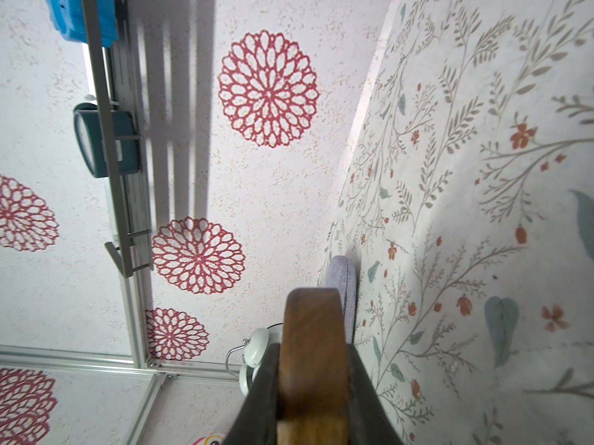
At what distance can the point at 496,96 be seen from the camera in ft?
0.487

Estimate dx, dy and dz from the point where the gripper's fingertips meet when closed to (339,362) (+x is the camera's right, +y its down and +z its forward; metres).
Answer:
(0.006, -0.010, -0.021)

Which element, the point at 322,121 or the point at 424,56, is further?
the point at 322,121

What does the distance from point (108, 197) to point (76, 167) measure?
0.224ft

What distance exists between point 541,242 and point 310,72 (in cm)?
40.1

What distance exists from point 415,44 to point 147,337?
2.733 ft

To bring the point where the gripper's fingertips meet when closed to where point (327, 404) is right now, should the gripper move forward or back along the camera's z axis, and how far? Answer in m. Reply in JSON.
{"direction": "back", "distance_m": 0.025}

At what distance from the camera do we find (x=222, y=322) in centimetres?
69.4

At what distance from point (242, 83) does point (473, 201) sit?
39.6 cm

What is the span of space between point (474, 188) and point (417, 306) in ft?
0.314

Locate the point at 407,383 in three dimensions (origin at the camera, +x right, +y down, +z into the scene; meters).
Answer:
(0.089, 0.119, 0.195)

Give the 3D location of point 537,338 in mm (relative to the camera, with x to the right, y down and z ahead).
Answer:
(110, 49, 108)

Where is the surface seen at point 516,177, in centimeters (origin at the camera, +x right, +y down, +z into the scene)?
(12.0, -2.3, 12.8)

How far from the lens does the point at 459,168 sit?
171mm

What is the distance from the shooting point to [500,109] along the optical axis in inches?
5.67

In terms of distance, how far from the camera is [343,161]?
475mm

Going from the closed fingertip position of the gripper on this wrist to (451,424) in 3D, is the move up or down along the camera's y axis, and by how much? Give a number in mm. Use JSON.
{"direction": "down", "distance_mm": 66}

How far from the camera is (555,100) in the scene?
4.46 inches

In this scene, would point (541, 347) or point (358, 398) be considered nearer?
point (358, 398)

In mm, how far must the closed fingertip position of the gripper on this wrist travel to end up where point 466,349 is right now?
110

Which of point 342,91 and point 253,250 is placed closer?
point 342,91

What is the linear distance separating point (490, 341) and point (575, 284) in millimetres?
50

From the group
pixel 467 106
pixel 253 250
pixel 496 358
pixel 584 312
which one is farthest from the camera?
pixel 253 250

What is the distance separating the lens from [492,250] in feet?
0.448

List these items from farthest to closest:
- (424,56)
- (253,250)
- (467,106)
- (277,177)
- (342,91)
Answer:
(253,250) → (277,177) → (342,91) → (424,56) → (467,106)

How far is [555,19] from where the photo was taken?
0.118 meters

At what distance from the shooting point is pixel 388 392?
0.218 meters
